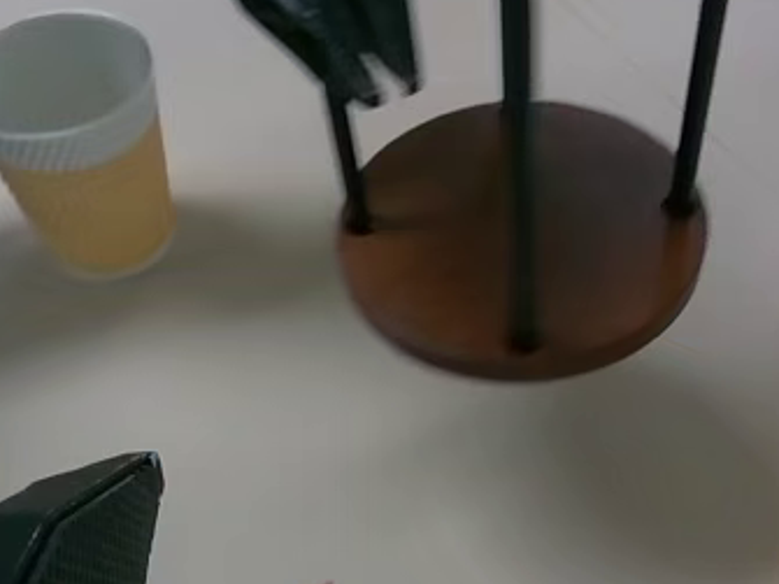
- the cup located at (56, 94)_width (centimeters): 6.6
